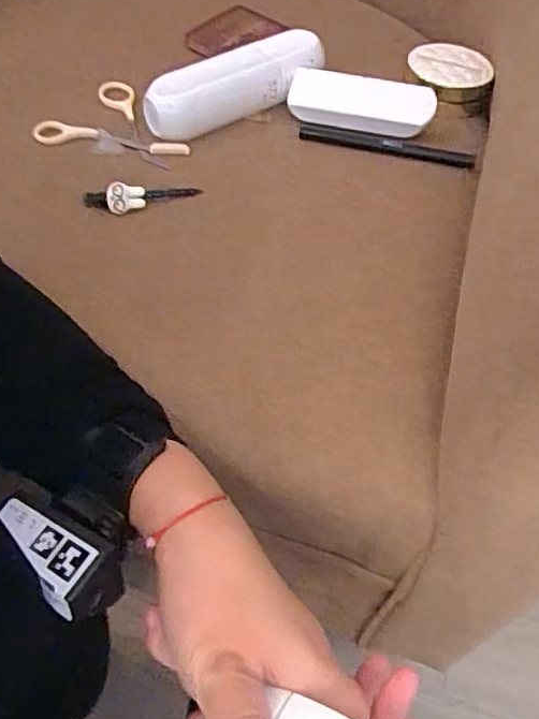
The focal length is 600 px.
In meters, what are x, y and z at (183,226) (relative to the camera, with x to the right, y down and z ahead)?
(-0.062, -0.095, 0.437)

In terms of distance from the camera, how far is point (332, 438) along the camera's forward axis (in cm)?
35.1

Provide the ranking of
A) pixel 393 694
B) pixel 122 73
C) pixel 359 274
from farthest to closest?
pixel 122 73 > pixel 359 274 > pixel 393 694

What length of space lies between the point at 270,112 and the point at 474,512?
14.53 inches

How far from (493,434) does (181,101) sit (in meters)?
0.363

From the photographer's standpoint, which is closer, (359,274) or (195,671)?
(195,671)

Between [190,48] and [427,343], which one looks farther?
[190,48]

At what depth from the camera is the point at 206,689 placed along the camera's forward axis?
0.241m

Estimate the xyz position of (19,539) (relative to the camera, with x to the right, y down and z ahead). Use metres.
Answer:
(-0.116, 0.083, 0.279)

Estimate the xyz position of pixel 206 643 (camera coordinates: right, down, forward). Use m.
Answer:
(-0.026, 0.118, 0.248)

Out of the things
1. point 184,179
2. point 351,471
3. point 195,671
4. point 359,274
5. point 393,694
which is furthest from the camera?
point 184,179

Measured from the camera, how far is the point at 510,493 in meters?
0.287

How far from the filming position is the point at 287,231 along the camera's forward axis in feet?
1.434

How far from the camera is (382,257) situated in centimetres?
41.9

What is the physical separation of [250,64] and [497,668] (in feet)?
2.191

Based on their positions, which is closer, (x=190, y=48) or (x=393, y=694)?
(x=393, y=694)

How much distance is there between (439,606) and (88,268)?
33.5 cm

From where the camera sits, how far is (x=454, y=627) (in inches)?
17.05

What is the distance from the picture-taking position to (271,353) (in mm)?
373

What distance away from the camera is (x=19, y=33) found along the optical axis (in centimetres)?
57.7

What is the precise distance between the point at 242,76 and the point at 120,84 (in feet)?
0.354

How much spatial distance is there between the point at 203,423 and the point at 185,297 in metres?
0.089

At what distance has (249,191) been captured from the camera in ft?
1.524
